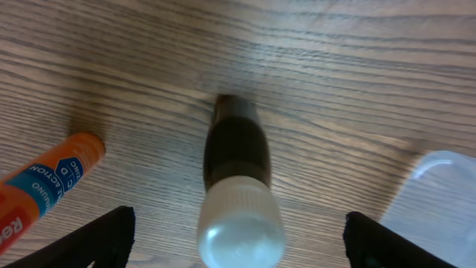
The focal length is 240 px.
Seen from the wrist camera, the white cap at (242, 240) is offset from the fingertips by 0.2 centimetres right.
Judging by eye, the white cap at (242, 240) is 7.5 centimetres from the camera.
